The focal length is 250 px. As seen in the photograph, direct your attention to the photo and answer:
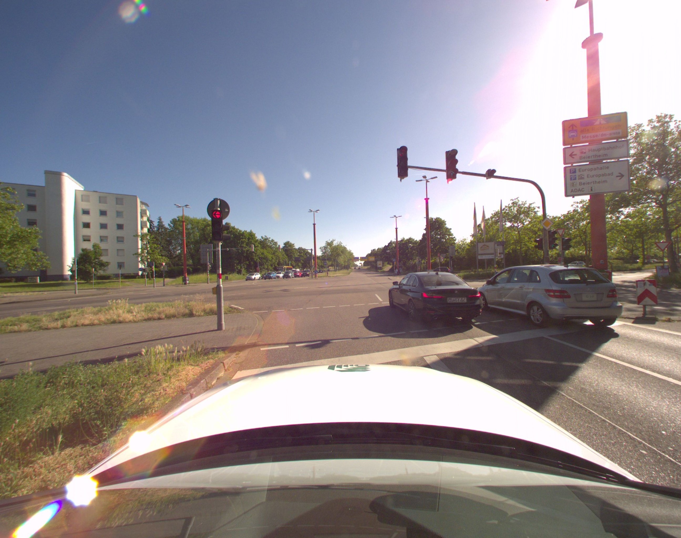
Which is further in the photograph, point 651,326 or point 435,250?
point 435,250

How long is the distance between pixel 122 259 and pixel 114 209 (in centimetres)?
1073

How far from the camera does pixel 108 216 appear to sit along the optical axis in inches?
2148

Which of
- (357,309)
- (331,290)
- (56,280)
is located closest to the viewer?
(357,309)

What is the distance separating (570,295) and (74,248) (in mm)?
75044

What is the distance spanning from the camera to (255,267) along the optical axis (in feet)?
259

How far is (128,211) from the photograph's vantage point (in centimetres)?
5627

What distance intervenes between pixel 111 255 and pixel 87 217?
8.45m

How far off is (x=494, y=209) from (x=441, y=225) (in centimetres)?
2539

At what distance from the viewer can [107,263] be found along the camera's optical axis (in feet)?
148

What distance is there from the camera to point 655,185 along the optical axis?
71.0 feet

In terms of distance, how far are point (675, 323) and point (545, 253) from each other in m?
70.9

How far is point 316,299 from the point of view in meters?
13.1

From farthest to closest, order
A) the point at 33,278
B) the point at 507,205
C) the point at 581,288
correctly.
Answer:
the point at 33,278
the point at 507,205
the point at 581,288

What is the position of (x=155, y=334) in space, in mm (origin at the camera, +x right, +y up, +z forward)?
(-4898, -1705, 6581)

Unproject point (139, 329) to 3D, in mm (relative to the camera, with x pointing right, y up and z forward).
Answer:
(-5829, -1721, 7206)

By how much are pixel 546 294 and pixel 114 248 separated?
73347 millimetres

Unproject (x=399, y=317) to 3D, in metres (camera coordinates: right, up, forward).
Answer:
(1.73, -1.57, 8.17)

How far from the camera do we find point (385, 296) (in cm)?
1396

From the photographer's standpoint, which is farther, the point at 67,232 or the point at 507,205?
the point at 67,232

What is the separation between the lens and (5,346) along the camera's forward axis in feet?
19.3

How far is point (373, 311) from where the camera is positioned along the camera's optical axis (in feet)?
30.7
